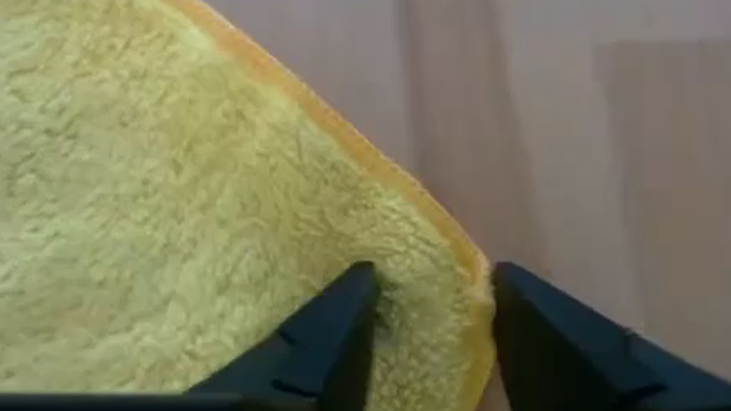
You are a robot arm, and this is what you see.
**Along the viewing direction, how far away is the spot at pixel (355,189)?
(a) 0.052 m (b) 0.112 m (c) 0.024 m**
(b)

**What is the distance between the camera and the spot at pixel (181,254)?
(a) 0.109 m (b) 0.066 m**
(a)

**Quick one: the spot at pixel (181,17) or the spot at pixel (365,336), which is farther out from the camera?
(a) the spot at pixel (181,17) (b) the spot at pixel (365,336)**
(a)

**What's the 3D distance the spot at pixel (355,189) to the spot at pixel (365,336)?
(a) 0.032 m (b) 0.056 m**
(a)

**Along the viewing direction, how far away is the spot at pixel (400,72)?
(a) 0.189 m (b) 0.126 m**
(b)

**What's the distance from my viewpoint to the spot at pixel (464,60)?
(a) 0.051 m (b) 0.081 m (c) 0.033 m (d) 0.128 m**
(d)

**Depth estimate for the spot at pixel (79,15), please.
(a) 0.117 m (b) 0.040 m (c) 0.200 m (d) 0.068 m**
(a)

